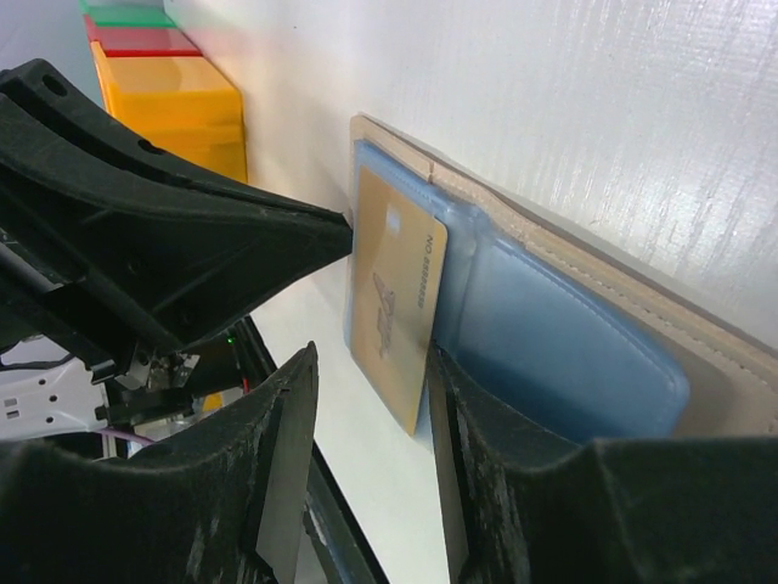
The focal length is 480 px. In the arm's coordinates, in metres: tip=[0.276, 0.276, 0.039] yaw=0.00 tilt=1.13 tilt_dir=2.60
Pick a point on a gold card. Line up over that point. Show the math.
Gold card: pixel (401, 240)
Spot straight below the gripper: (421, 344)
Error right in the picture ≈ -0.011 m
Error up in the picture ≈ 0.033 m
Picture right, in the arm's axes = (cos(yaw), sin(yaw)) = (cos(0.00), sin(0.00)) = (1.000, 0.000)
Picture up, in the arm's axes = (-sin(yaw), cos(yaw)) = (0.000, 1.000)
Move = error right * picture right + error up * picture up = -0.011 * (1.000, 0.000) + 0.033 * (0.000, 1.000) = (-0.011, 0.033) m
Goal = tip + move = (0.276, 0.276) + (-0.011, 0.033) = (0.265, 0.309) m
Length of the move = sqrt((-0.011)^2 + 0.033^2) = 0.035 m
Lined up before the move (within 0.02 m)? 0.035 >= 0.02, so no
